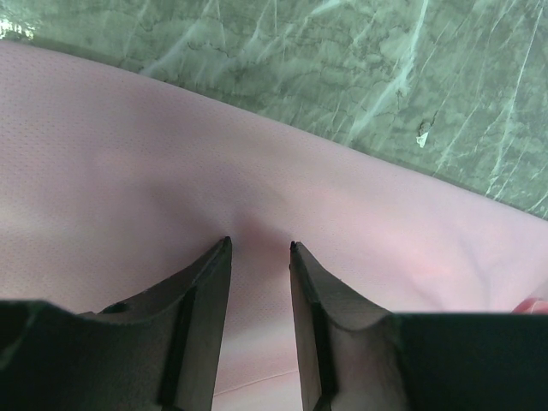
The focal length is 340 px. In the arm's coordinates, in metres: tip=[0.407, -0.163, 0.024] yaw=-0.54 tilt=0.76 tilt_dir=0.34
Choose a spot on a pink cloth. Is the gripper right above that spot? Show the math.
Pink cloth: pixel (130, 170)
Going straight down, the gripper lands at: (250, 240)
Error right in the image ≈ -0.047 m
Error up in the image ≈ 0.038 m
Image right, in the arm's axes = (cos(yaw), sin(yaw)) = (cos(-0.54), sin(-0.54)) = (0.858, -0.514)
Image up, in the arm's axes = (-sin(yaw), cos(yaw)) = (0.514, 0.858)
Move = error right * image right + error up * image up = -0.047 * (0.858, -0.514) + 0.038 * (0.514, 0.858) = (-0.021, 0.057) m
Target = tip + move = (0.407, -0.163) + (-0.021, 0.057) = (0.386, -0.106) m
Distance to move = sqrt((-0.021)^2 + 0.057^2) = 0.061 m
Lined up (within 0.02 m)? 0.061 >= 0.02, so no
